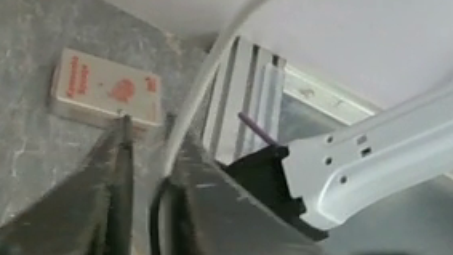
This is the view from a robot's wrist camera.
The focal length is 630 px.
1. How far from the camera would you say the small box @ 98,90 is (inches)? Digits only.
25.1
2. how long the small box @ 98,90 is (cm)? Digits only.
11.6
